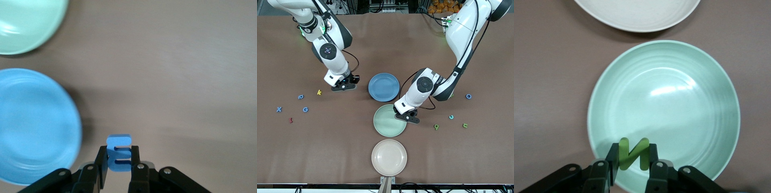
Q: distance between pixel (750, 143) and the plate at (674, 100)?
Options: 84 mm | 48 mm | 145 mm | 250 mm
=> 145 mm
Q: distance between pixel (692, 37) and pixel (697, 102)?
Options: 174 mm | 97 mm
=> 97 mm
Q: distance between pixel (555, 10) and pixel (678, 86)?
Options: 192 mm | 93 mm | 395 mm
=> 192 mm
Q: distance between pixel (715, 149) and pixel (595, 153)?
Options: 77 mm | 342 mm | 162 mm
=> 162 mm
